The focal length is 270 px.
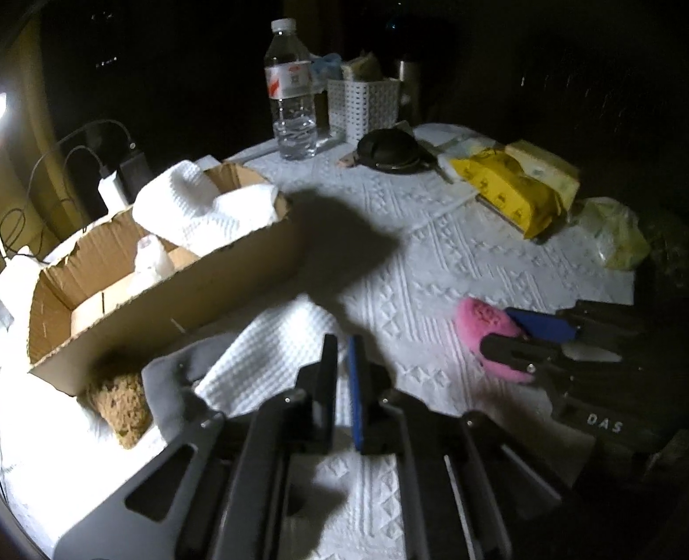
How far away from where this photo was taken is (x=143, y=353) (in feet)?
0.540

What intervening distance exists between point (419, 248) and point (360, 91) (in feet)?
0.891

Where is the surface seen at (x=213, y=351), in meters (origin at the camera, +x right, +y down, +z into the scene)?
(-0.079, 0.043, 0.144)

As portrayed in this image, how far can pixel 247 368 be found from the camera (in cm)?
13.6

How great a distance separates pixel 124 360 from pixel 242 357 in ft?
0.367

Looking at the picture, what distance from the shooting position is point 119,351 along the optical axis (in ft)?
0.469

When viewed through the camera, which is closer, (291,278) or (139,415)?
(139,415)

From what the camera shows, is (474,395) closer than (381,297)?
Yes

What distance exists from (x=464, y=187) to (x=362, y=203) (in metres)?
0.154

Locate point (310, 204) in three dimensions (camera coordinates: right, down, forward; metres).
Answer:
(-0.039, -0.087, 0.300)

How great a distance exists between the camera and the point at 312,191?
0.317 meters

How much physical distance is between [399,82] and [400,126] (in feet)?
0.282

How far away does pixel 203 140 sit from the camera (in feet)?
1.338

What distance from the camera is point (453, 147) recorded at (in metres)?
0.353

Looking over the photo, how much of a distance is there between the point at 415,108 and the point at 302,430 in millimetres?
535

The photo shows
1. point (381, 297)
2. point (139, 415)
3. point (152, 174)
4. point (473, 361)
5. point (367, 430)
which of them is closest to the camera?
point (367, 430)

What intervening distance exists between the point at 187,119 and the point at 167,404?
0.472 metres

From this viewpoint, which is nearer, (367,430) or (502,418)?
(367,430)

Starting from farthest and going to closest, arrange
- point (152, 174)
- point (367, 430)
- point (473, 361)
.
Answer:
point (152, 174)
point (473, 361)
point (367, 430)

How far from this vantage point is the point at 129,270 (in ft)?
0.729

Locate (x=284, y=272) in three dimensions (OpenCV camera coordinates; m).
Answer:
(-0.050, -0.006, 0.219)

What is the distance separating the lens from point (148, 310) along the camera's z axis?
0.143 m

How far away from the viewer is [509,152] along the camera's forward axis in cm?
29.6
